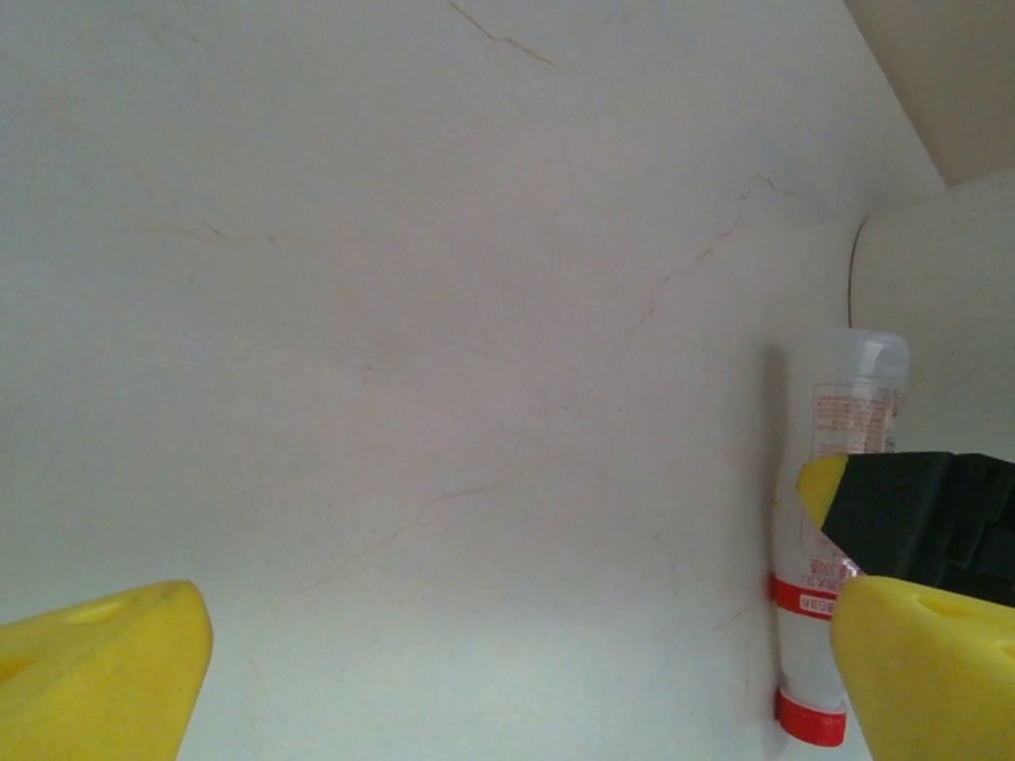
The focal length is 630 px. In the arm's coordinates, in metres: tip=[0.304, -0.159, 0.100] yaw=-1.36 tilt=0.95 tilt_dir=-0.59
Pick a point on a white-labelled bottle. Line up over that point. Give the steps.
White-labelled bottle: at (847, 379)
Where the gripper would land: (277, 561)
Gap right in the image: about 0.248 m
Gap up in the image: about 0.063 m
Image right, in the arm's axes = (cos(yaw), sin(yaw)) = (cos(-1.36), sin(-1.36)) = (0.209, -0.978)
Image up, in the arm's axes = (-sin(yaw), cos(yaw)) = (0.978, 0.209)
Move = gap right * image right + gap up * image up = 0.248 * (0.209, -0.978) + 0.063 * (0.978, 0.209) = (0.113, -0.229) m
New position = tip + move = (0.304, -0.159) + (0.113, -0.229) = (0.417, -0.388) m
Length of the move = sqrt(0.113^2 + (-0.229)^2) = 0.255 m
Already lined up (within 0.02 m)? 0.255 >= 0.02, so no
